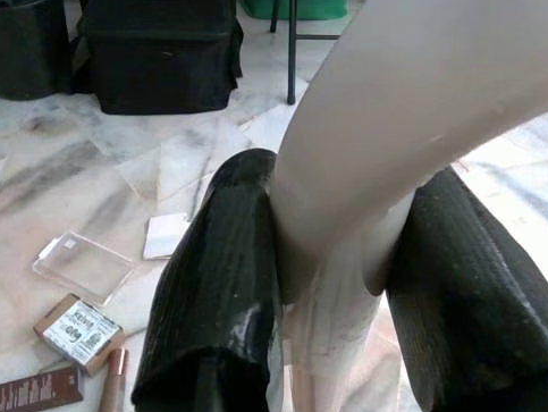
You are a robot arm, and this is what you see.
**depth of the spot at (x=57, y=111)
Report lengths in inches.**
Somewhere near 44.8 in.

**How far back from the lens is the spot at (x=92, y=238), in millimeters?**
Looks like 910 mm.

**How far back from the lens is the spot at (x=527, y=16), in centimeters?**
Its depth is about 7.0 cm.

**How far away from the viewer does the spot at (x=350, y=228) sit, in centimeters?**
The spot at (x=350, y=228) sits about 6.4 cm away.

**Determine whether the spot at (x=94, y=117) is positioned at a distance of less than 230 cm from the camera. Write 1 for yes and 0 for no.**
1

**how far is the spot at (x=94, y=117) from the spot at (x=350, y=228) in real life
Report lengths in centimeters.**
119.2 cm

